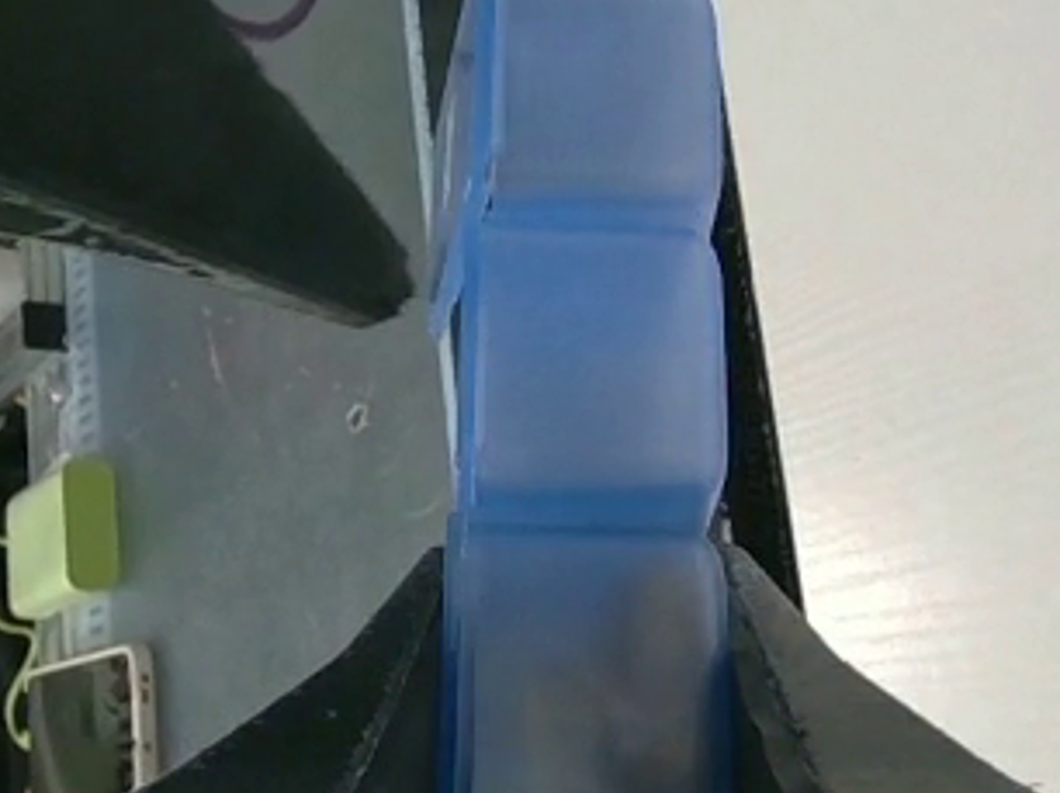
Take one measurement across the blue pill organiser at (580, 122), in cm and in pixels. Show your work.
Real span ~ 2.3 cm
Opposite edges: (460, 426), (727, 423)
Apparent span = sqrt((727 - 460)**2 + (426 - 423)**2) = 267 px
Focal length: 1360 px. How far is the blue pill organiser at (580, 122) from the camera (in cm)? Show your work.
Distance from the camera = focal length * real span / apparent span = 1360 * 2.3 / 267 = 11.7 cm
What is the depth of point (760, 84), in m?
0.390
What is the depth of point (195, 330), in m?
0.667
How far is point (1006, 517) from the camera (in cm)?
32.4
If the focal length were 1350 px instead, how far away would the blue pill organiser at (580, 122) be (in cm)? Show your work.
Distance from the camera = focal length * real span / apparent span = 1350 * 2.3 / 267 = 11.6 cm
